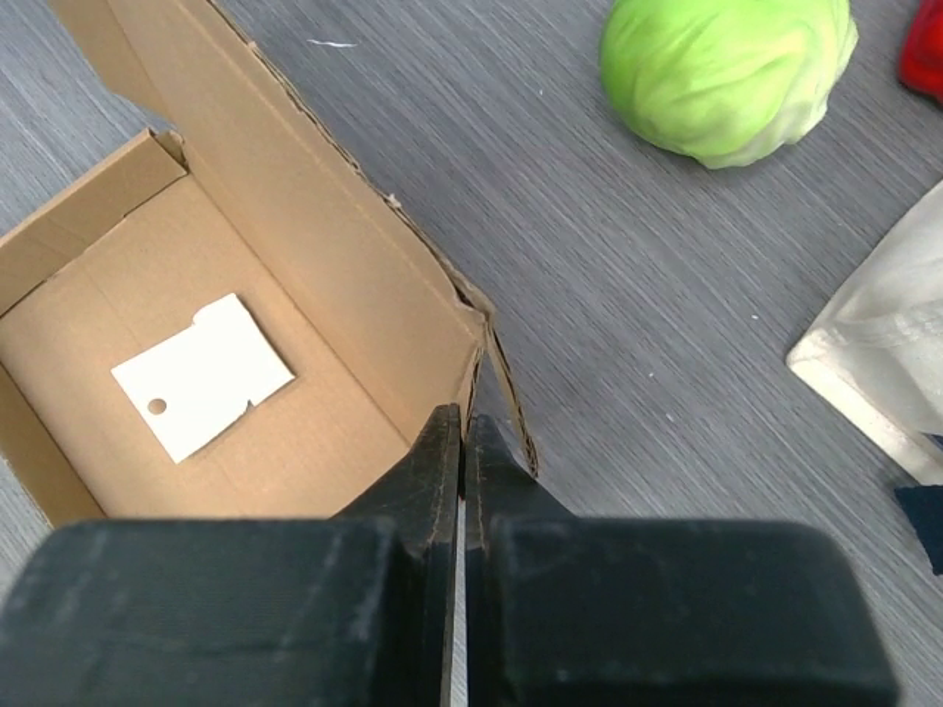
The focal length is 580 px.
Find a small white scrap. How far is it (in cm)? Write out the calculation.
Position in the image: (198, 382)
Endpoints: (144, 418), (262, 335)
Size in the image = √((262 - 144)² + (418 - 335)²) = 144 px
True size ≈ 6.5 cm
Depth = focal length × true size / size in the image = 580 × 6.5 / 144 = 26.2 cm
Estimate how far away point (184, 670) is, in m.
0.03
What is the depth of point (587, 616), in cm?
3.1
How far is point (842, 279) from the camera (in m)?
0.28
